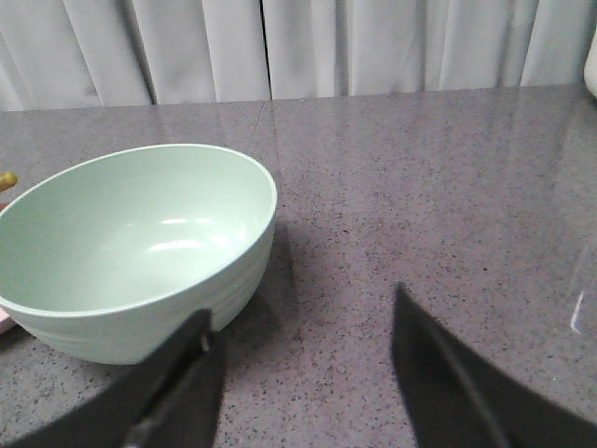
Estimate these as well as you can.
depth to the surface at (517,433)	62 millimetres.
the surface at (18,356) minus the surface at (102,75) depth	-389 millimetres.
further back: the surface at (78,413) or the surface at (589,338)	The surface at (589,338).
